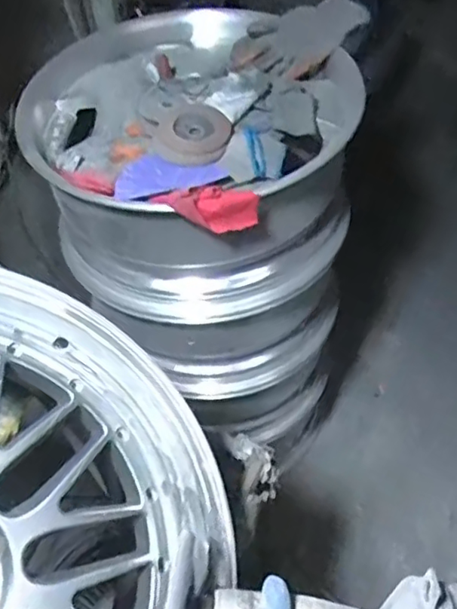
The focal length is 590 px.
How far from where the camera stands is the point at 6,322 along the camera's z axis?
54.4cm

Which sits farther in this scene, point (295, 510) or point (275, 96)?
point (295, 510)

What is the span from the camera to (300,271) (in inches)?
36.07

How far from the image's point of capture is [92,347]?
1.817 ft

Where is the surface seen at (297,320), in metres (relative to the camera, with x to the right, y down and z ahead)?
(0.124, 0.030, 1.061)

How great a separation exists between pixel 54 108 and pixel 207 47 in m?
0.266

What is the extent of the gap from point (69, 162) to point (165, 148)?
14.5cm

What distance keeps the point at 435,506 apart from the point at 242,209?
2.967 ft

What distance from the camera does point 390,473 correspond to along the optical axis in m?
1.335

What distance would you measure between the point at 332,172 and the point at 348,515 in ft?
2.754

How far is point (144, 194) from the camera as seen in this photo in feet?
2.410

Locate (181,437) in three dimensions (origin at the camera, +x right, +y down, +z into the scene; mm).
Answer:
(-45, 128, 560)

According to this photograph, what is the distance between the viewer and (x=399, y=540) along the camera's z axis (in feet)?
4.184

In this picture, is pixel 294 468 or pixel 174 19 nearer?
pixel 174 19

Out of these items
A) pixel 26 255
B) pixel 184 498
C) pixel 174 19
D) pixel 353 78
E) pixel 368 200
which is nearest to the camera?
pixel 184 498

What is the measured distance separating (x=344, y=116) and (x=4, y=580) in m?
0.713

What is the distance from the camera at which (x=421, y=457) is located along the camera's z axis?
53.04 inches

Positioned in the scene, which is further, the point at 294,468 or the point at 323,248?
the point at 294,468

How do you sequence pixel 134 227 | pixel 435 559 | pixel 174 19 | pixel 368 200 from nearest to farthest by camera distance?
pixel 134 227, pixel 174 19, pixel 435 559, pixel 368 200

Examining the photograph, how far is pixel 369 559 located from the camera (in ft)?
4.157

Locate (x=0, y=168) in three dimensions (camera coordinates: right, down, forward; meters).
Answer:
(-0.393, -0.234, 1.032)

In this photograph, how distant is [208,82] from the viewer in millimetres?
856

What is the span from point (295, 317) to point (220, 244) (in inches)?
12.02
